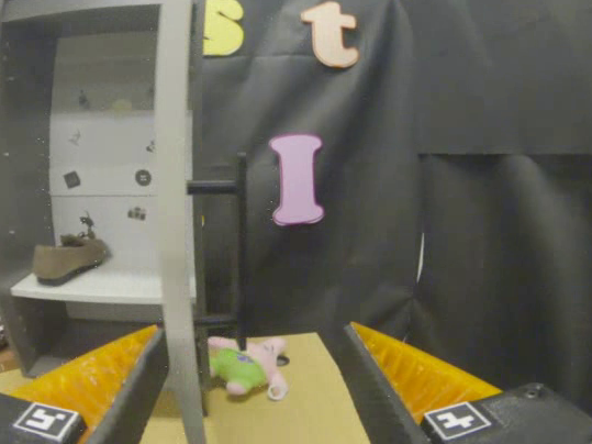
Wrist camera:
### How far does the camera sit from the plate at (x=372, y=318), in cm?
Not in view

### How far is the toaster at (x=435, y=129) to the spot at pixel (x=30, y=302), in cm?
Not found

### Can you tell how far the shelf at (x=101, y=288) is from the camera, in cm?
49.5

